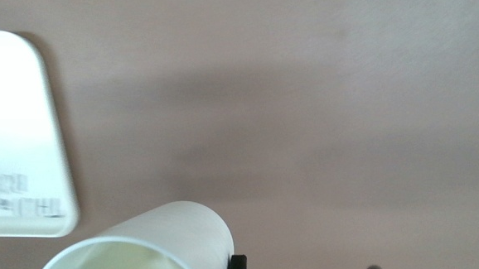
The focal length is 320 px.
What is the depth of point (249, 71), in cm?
28.6
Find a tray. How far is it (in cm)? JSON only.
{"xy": [15, 136], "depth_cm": 33.5}
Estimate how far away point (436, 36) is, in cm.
25.7
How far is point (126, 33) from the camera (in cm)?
29.3
